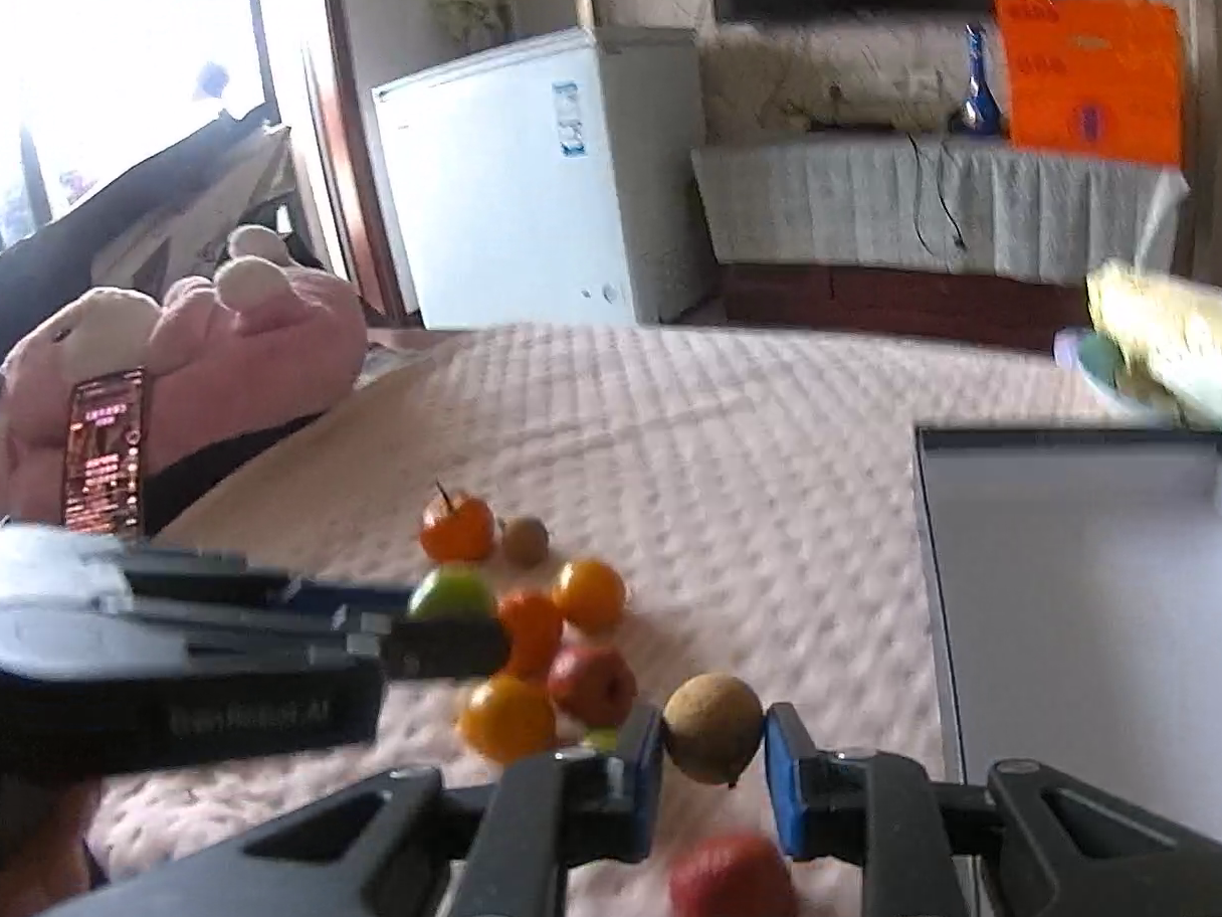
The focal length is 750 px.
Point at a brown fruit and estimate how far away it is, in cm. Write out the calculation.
Position in the image: (713, 726)
Opposite edges: (705, 783), (718, 672)
Apparent size = sqrt((718 - 705)^2 + (783 - 672)^2) = 112 px
True size ≈ 2.1 cm
Depth = focal length * true size / apparent size = 750 * 2.1 / 112 = 14.1 cm
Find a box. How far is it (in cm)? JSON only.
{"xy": [1150, 644], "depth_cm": 26.1}
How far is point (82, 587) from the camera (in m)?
0.125
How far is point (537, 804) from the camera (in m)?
0.081
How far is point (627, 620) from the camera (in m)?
0.321
